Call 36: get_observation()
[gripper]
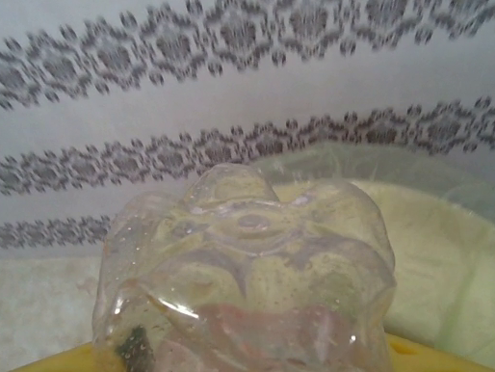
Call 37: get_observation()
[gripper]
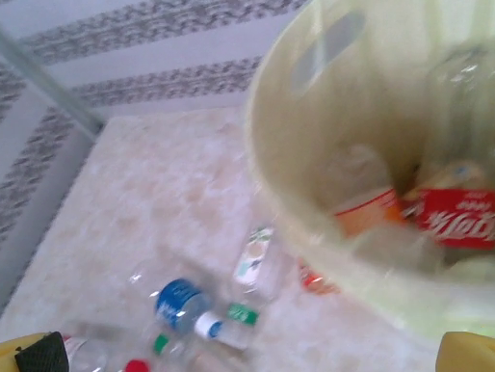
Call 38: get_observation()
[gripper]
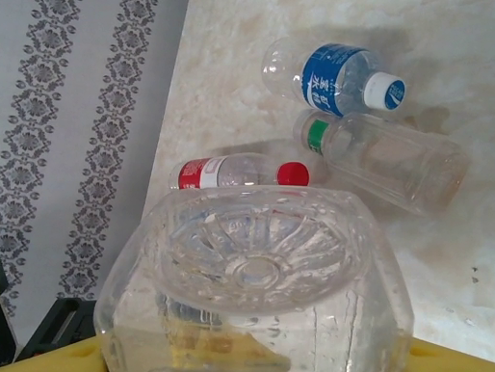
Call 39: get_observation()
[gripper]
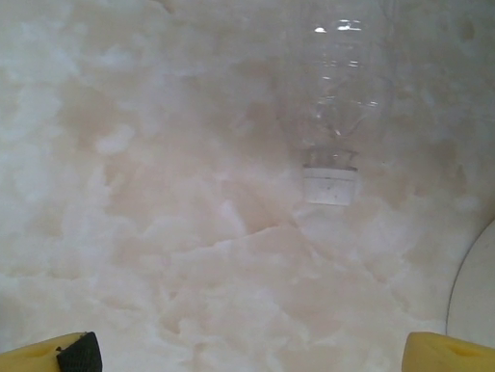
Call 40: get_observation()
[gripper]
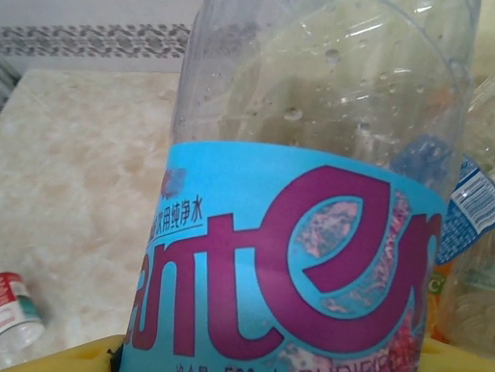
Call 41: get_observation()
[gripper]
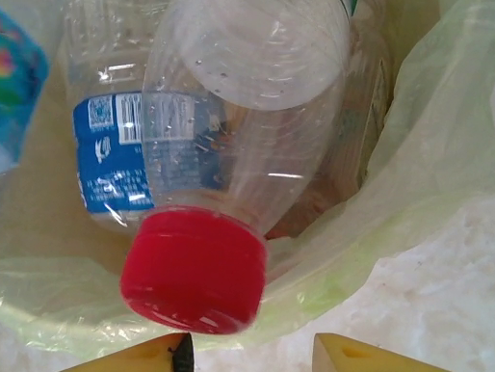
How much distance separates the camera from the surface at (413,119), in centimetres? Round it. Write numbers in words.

ten centimetres

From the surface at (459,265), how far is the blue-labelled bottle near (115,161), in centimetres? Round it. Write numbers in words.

thirty-three centimetres

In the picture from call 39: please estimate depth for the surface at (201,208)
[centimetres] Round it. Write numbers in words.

twenty-four centimetres

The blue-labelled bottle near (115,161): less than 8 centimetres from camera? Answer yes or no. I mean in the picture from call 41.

no

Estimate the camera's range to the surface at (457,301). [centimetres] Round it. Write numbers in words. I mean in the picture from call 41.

thirty-four centimetres

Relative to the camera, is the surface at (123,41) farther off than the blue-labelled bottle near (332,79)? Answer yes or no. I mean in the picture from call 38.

yes

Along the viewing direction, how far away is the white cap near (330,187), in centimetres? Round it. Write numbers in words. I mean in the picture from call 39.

twenty-two centimetres

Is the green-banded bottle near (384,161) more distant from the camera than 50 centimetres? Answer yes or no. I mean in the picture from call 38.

no

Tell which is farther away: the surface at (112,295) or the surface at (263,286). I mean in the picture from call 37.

the surface at (112,295)

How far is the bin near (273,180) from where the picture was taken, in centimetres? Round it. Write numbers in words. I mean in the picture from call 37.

twenty-two centimetres

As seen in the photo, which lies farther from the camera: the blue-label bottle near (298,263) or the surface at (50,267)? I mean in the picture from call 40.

the surface at (50,267)

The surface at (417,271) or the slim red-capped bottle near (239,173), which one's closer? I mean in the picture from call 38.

the surface at (417,271)

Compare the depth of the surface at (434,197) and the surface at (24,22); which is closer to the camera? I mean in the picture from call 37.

the surface at (434,197)

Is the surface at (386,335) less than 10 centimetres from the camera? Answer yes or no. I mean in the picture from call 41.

no

